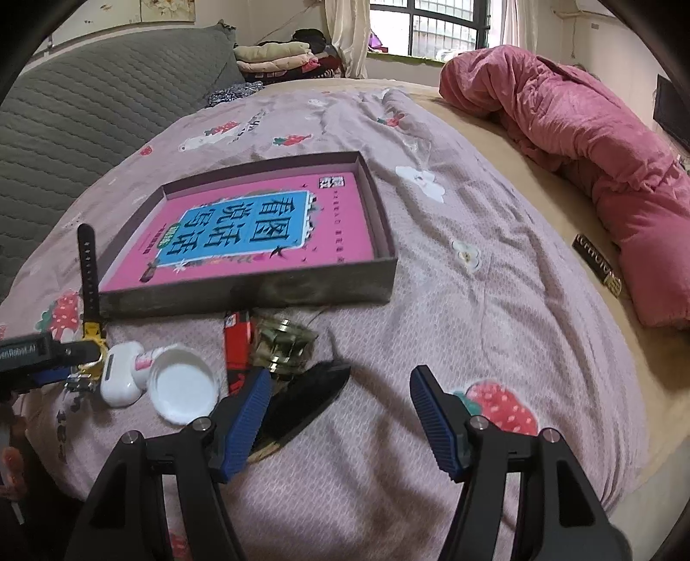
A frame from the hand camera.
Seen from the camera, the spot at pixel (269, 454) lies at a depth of 0.128 m.
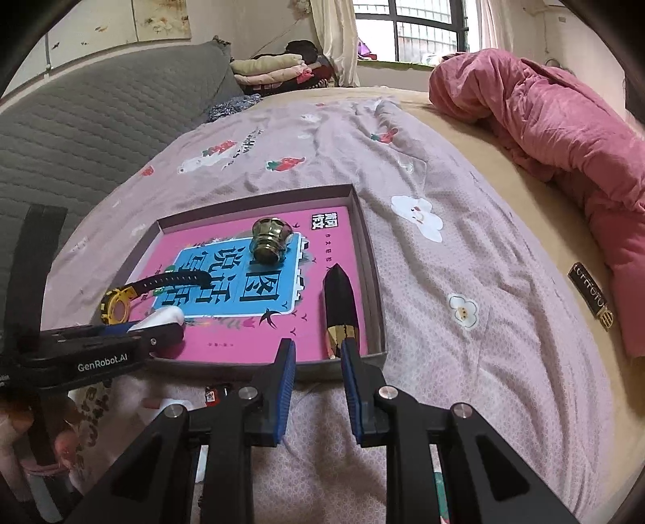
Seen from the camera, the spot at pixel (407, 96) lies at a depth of 0.949 m.
